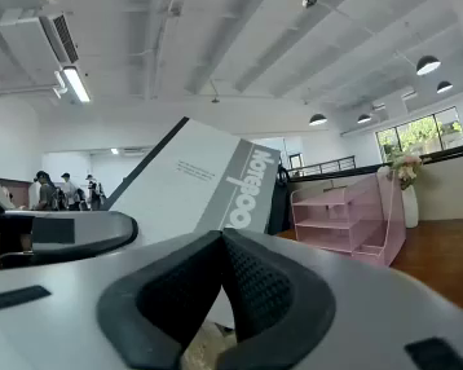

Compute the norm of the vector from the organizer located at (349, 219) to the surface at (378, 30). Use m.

4.81m

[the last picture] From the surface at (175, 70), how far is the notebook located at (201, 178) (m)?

4.54m

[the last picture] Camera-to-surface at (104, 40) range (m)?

2.26m

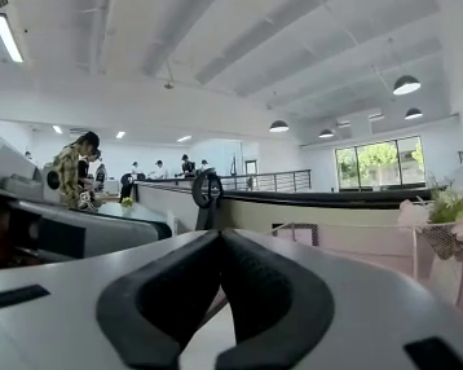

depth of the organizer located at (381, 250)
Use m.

0.31m

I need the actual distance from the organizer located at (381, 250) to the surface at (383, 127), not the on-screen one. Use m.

6.49m

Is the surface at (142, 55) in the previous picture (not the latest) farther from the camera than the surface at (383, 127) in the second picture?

No

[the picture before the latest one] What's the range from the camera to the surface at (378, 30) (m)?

2.77m

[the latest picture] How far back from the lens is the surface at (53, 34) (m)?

1.97m

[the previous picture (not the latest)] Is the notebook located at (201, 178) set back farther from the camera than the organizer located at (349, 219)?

No

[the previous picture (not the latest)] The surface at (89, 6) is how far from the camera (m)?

1.52m

